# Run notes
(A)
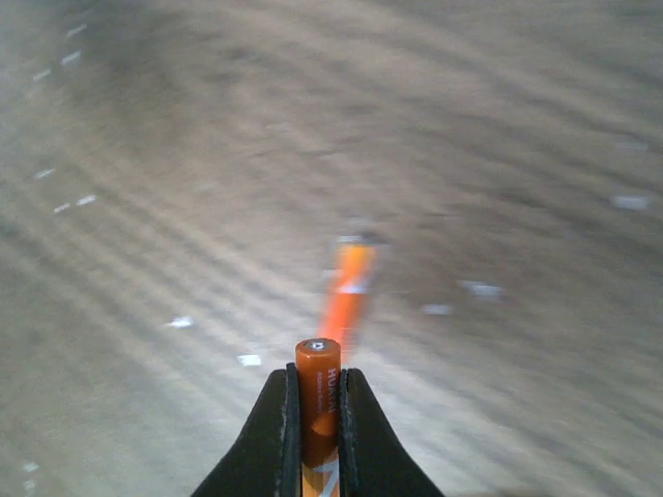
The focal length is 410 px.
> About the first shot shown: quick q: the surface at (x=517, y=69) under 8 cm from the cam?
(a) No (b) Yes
(a) No
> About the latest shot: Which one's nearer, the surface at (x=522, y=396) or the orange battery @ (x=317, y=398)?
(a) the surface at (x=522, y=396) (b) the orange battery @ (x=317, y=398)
(b) the orange battery @ (x=317, y=398)
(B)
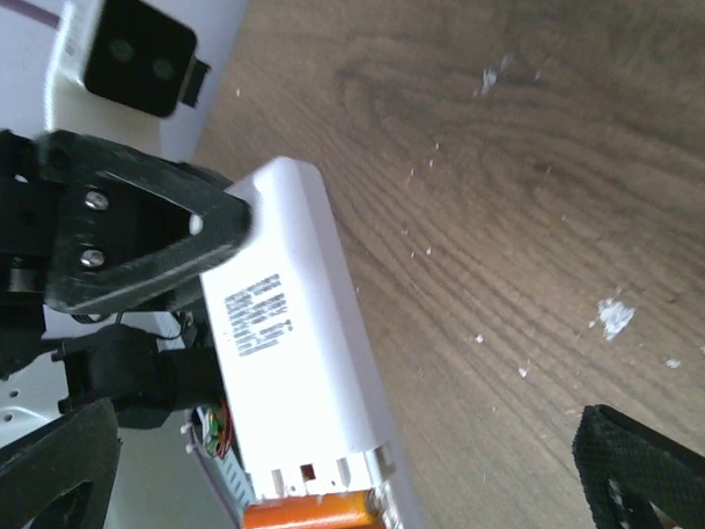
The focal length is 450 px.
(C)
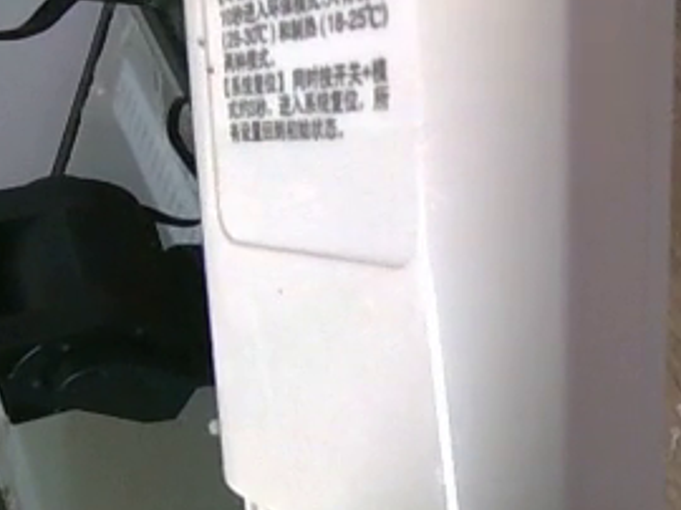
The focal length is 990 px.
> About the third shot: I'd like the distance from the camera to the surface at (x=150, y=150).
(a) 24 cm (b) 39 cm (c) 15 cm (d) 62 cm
(d) 62 cm
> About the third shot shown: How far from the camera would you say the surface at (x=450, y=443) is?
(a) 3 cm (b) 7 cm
(b) 7 cm
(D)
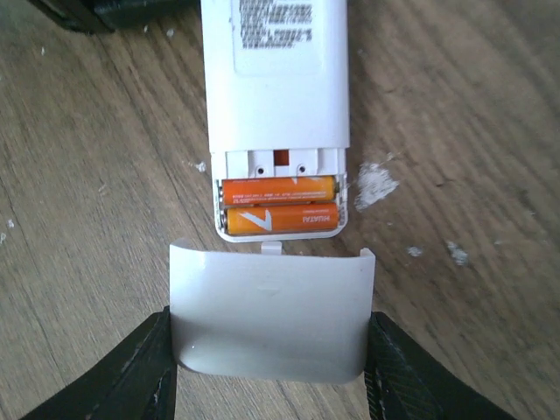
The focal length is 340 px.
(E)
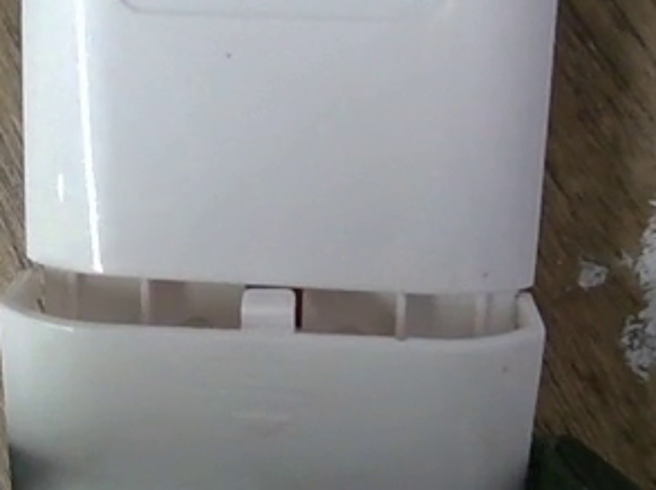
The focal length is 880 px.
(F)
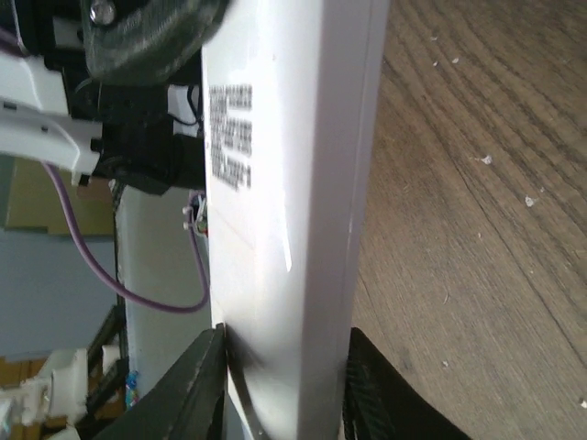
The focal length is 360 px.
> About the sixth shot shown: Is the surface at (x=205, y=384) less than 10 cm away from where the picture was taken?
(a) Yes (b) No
(a) Yes
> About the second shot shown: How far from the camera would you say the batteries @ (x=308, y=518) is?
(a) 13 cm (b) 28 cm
(a) 13 cm
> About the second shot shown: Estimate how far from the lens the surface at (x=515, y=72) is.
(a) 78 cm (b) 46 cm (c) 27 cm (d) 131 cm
(c) 27 cm
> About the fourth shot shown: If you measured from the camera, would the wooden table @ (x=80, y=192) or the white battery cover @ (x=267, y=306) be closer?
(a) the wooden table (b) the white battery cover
(b) the white battery cover
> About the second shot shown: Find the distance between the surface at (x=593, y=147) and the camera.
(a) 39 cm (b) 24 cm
(b) 24 cm
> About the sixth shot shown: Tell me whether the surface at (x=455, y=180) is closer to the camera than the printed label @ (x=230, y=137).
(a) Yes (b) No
(b) No
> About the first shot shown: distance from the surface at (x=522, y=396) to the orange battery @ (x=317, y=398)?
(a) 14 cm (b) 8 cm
(b) 8 cm
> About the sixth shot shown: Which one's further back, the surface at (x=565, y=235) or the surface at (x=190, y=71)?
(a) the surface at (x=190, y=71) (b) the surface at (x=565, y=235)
(b) the surface at (x=565, y=235)
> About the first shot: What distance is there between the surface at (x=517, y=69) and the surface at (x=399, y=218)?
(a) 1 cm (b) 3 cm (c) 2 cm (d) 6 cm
(d) 6 cm
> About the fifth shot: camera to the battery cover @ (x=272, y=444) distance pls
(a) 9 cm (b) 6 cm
(a) 9 cm
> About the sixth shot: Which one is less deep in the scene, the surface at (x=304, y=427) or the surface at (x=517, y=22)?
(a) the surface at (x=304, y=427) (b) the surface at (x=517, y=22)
(a) the surface at (x=304, y=427)
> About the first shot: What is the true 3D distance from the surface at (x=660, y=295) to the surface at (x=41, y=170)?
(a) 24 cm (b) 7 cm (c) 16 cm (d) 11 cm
(a) 24 cm
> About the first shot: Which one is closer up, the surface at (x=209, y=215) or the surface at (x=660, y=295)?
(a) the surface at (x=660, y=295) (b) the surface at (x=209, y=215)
(a) the surface at (x=660, y=295)
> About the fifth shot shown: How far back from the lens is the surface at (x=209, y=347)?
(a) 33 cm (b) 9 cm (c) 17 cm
(b) 9 cm
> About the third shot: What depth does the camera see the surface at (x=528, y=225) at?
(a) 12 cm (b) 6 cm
(b) 6 cm
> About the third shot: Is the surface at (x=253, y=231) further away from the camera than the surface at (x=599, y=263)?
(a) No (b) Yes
(b) Yes
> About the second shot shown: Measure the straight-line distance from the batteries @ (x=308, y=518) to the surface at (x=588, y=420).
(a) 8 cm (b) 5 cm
(a) 8 cm
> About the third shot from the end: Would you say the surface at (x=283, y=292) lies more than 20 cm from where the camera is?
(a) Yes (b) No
(b) No
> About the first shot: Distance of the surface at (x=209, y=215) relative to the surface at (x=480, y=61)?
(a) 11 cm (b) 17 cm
(a) 11 cm
